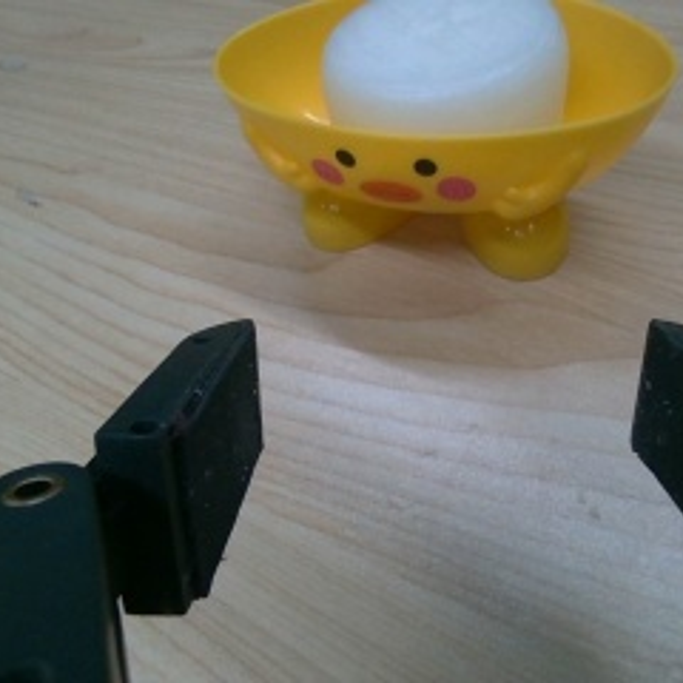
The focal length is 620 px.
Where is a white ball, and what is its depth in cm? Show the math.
Position in the image: (442, 66)
Edges: (323, 66), (567, 66)
Apparent size = 567 - 323 = 244 px
Actual size: about 6.3 cm
Depth = focal length * actual size / apparent size = 620 * 6.3 / 244 = 16.0 cm
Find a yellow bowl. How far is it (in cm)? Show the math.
Position in the image: (374, 177)
Edges: (249, 139), (636, 139)
Apparent size = 636 - 249 = 387 px
Actual size: about 10.1 cm
Depth = focal length * actual size / apparent size = 620 * 10.1 / 387 = 16.2 cm
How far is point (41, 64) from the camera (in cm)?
31.7
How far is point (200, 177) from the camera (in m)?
0.24
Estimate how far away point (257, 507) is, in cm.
15.4
